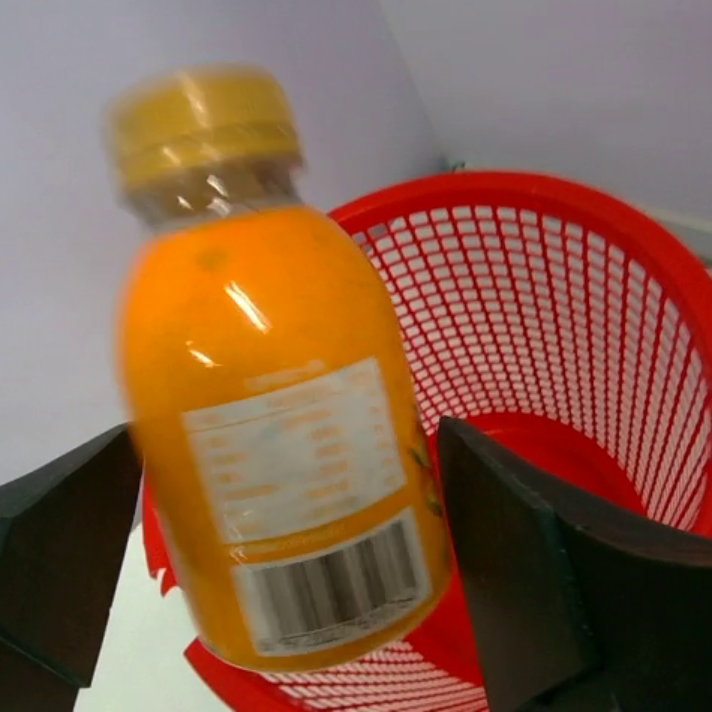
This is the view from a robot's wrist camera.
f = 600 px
Which side edge of the frame is the bin at x=667, y=338 closest to: right or left?
right
If the camera had to dodge the bin at x=667, y=338, which way should it dodge, left or right?
left
